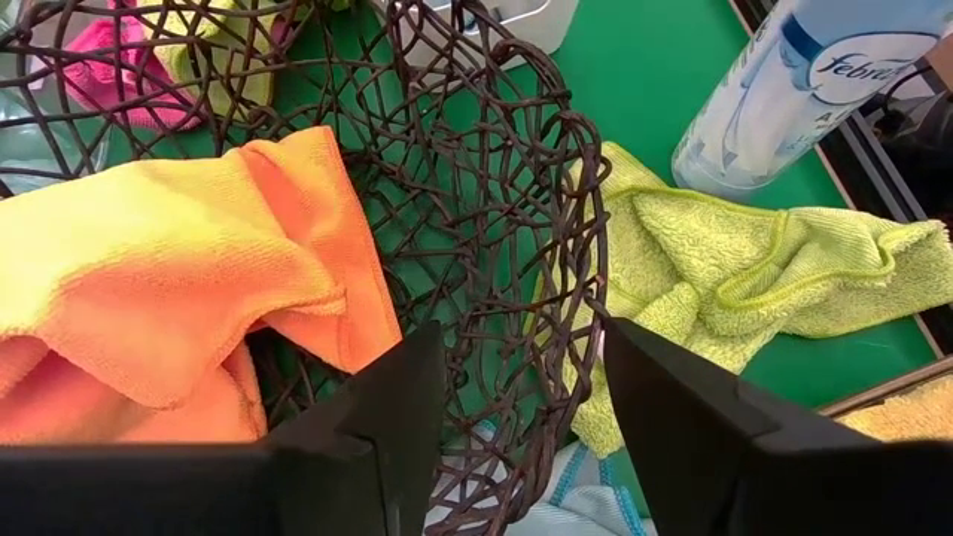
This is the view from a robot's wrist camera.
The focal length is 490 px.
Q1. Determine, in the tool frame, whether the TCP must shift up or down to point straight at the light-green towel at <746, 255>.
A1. down

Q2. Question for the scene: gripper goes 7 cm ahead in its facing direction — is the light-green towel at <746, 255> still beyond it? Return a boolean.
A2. True

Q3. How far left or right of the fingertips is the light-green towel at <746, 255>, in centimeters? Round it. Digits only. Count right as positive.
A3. 14

